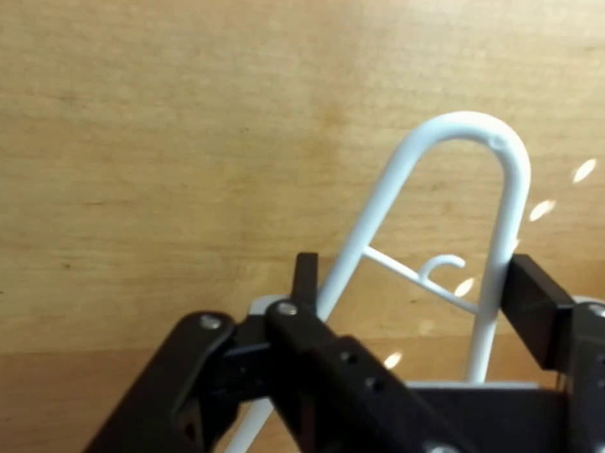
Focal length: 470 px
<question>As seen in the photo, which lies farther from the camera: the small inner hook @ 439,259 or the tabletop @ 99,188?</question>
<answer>The small inner hook</answer>
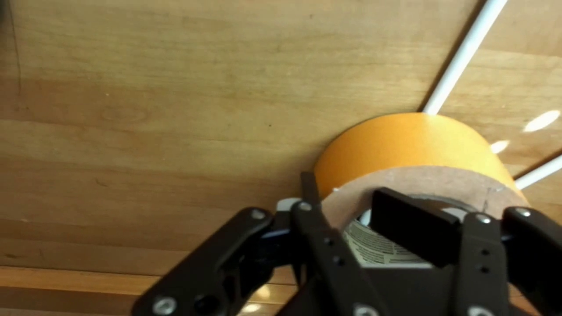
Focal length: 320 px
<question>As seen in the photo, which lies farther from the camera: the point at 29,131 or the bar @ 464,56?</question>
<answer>The point at 29,131</answer>
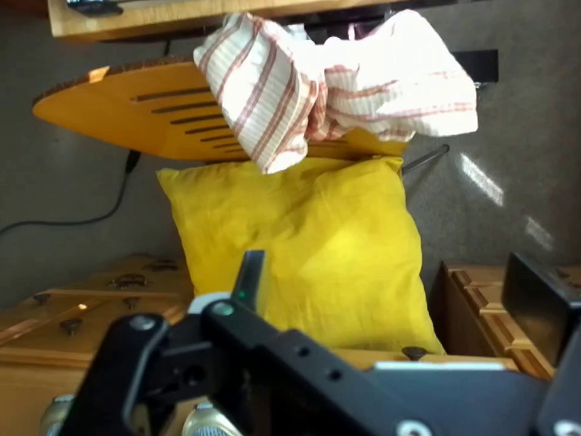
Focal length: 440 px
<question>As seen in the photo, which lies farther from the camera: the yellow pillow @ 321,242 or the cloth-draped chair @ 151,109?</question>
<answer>The yellow pillow</answer>
